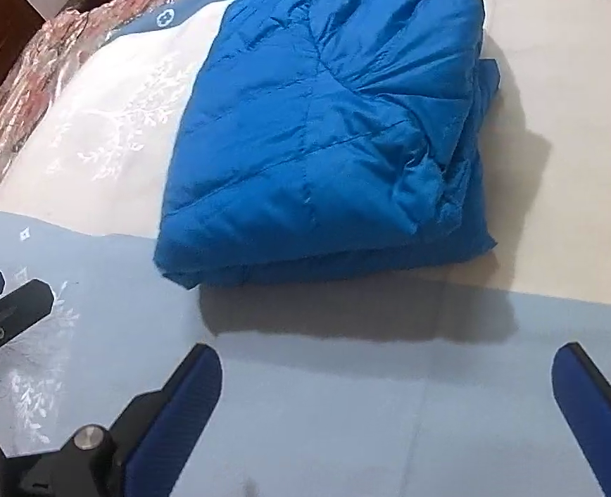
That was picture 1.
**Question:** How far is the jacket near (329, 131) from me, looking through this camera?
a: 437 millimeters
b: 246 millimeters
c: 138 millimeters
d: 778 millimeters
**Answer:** b

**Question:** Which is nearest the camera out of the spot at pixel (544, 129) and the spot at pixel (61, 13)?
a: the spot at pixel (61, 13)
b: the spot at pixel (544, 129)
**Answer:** b

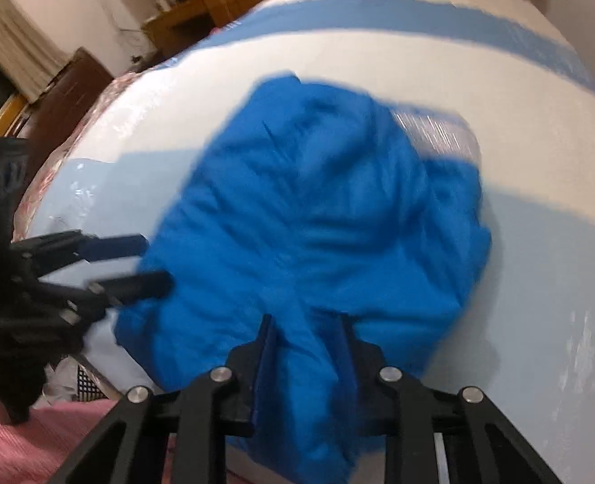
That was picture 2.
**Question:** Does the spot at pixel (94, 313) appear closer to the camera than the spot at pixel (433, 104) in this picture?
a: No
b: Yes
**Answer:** b

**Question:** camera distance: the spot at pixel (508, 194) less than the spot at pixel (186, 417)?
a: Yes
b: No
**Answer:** b

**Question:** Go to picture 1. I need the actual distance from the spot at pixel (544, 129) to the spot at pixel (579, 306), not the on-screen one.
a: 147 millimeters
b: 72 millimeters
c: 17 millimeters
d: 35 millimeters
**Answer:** a

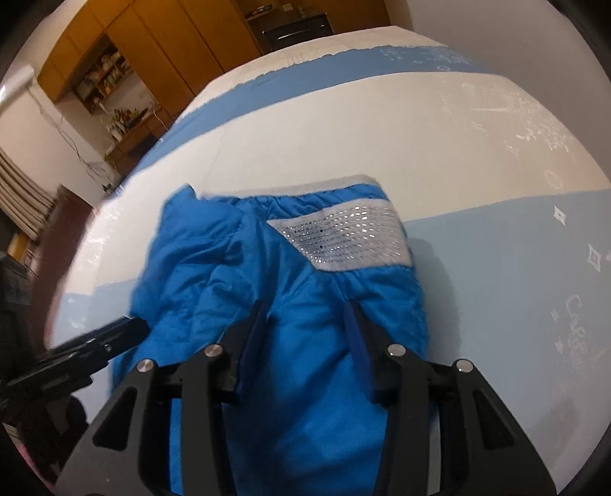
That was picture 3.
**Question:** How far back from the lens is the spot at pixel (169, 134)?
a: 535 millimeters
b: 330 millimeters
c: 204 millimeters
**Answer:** a

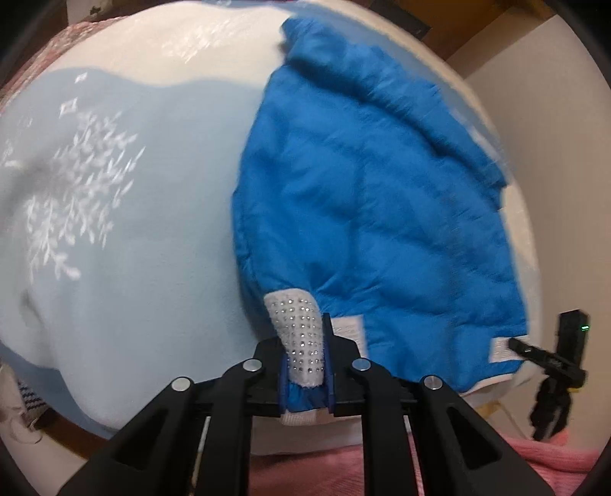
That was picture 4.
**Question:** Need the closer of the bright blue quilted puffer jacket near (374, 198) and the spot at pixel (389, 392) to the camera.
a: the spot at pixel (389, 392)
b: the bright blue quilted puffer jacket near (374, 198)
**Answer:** a

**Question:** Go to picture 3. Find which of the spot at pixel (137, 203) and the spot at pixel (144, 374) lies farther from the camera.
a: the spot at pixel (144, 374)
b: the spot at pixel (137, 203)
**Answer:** b

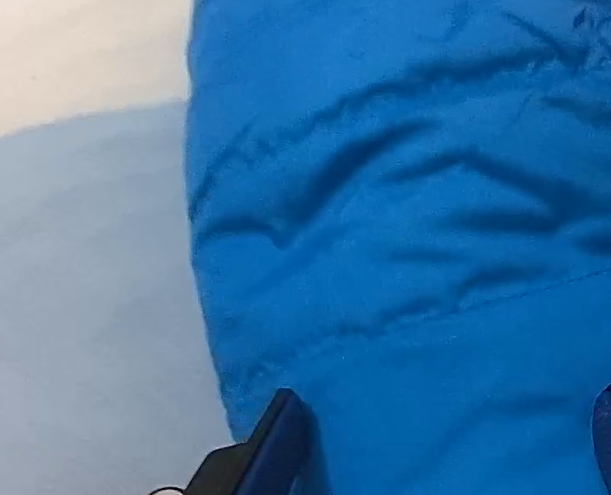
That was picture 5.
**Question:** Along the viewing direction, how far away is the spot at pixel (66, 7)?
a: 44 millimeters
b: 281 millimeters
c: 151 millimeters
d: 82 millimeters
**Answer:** b

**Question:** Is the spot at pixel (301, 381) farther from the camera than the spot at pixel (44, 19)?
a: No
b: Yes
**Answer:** a

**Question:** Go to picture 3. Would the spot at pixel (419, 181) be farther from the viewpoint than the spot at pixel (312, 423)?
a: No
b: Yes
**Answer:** b

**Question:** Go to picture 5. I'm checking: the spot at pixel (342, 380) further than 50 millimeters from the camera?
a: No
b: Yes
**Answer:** b

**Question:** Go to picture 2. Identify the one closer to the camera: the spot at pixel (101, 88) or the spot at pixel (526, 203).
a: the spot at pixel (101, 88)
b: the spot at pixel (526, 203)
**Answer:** b

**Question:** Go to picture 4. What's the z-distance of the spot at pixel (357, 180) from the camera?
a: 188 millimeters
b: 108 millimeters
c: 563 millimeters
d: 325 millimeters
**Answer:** a

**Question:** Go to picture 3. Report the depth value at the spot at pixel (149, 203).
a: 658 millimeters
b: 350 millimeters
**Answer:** b

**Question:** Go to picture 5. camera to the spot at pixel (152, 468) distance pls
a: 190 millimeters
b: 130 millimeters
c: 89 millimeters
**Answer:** a

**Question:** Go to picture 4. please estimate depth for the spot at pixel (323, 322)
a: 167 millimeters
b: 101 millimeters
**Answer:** b

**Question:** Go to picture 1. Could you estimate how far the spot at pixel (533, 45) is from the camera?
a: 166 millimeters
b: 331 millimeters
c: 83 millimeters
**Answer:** b

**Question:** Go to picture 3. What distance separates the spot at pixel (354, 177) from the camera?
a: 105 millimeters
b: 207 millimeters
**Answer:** b

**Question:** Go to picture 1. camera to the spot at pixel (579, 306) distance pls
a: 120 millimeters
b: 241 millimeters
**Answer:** b

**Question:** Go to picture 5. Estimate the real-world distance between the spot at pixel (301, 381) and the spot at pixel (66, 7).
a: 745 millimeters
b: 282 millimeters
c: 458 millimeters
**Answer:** b

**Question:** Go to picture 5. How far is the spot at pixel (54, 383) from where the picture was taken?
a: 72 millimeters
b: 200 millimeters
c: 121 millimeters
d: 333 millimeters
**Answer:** b

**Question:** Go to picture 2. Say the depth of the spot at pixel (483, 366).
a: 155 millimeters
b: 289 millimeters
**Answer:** a

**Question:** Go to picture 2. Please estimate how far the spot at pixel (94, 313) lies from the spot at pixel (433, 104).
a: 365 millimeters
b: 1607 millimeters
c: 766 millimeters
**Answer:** a

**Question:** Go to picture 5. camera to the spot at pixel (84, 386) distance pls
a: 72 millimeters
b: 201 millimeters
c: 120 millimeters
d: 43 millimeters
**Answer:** b

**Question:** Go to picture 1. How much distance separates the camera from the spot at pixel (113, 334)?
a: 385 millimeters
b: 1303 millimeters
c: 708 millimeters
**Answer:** a

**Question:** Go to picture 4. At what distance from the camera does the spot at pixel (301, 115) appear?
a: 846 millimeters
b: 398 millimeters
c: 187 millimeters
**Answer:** c

